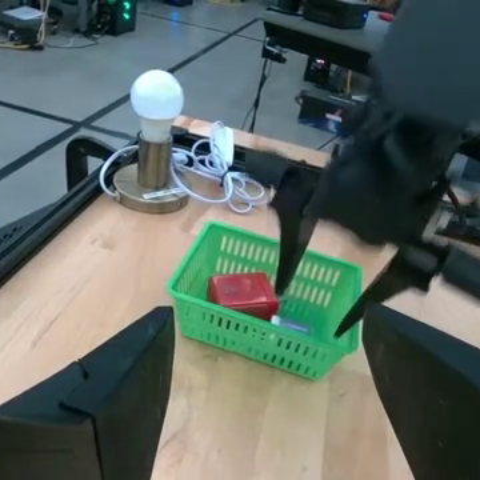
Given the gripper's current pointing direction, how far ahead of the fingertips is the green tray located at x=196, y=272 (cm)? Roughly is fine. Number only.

27

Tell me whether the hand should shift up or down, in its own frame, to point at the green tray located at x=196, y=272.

down

